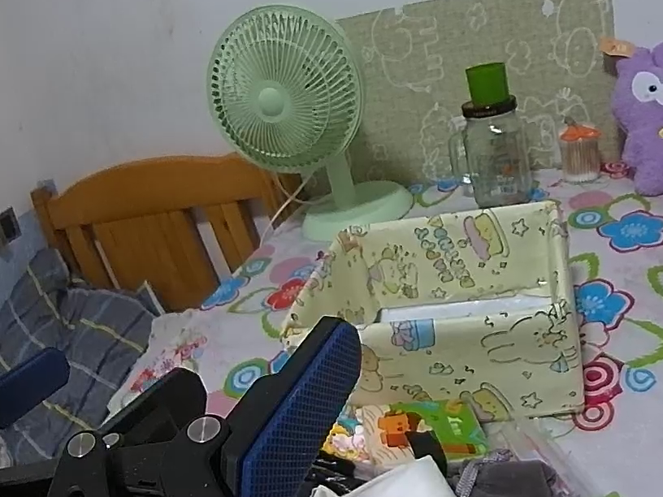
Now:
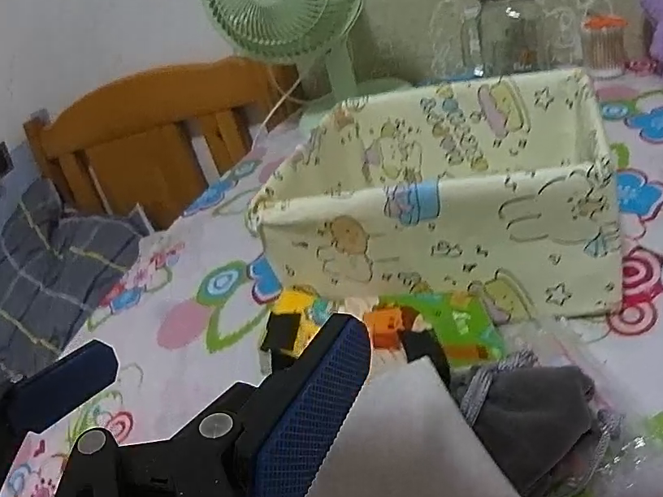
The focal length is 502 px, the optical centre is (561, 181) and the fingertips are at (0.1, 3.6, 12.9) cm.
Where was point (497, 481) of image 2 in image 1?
out of view
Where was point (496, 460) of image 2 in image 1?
out of view
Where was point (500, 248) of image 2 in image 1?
[483, 368]
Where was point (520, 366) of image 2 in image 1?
[499, 460]
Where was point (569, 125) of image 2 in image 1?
[542, 250]
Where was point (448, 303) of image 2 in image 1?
[444, 409]
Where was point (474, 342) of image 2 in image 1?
[465, 441]
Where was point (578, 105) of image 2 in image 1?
[549, 236]
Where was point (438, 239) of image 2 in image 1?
[434, 361]
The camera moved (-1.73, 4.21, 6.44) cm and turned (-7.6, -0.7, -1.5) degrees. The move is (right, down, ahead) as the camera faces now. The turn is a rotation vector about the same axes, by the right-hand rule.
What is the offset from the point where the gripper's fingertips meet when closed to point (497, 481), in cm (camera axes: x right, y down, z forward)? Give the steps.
Same point in image 1: out of view, so can't triangulate
Estimated depth ≈ 14.7 cm
Right of the camera ≈ -2.2 cm
Down from the camera ≈ 10.2 cm
From the fingertips = (right, down, depth) − fingertips = (-2.2, 10.2, 14.7) − (0.1, 3.6, 12.9) = (-2.3, 6.6, 1.8) cm
Is that point where the fingertips would close? no
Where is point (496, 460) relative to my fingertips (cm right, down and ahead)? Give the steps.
Same point in image 1: out of view, so can't triangulate
Estimated depth ≈ 16.4 cm
Right of the camera ≈ -2.4 cm
Down from the camera ≈ 10.4 cm
From the fingertips = (right, down, depth) − fingertips = (-2.4, 10.4, 16.4) − (0.1, 3.6, 12.9) = (-2.5, 6.8, 3.5) cm
Is that point where the fingertips would close? no
